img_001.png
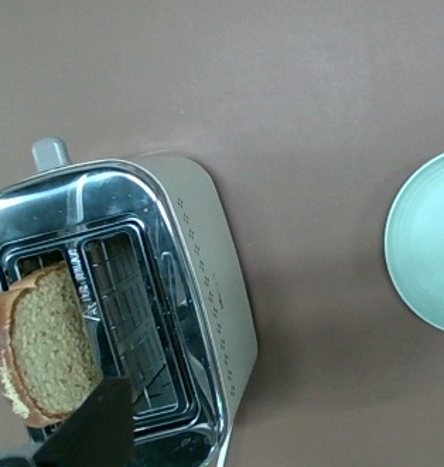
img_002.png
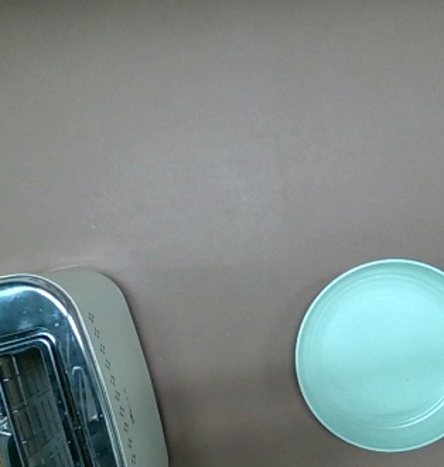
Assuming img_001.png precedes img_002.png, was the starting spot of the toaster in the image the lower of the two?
no
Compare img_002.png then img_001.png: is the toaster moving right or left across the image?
right
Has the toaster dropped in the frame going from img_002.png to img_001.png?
no
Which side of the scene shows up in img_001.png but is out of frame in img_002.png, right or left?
left
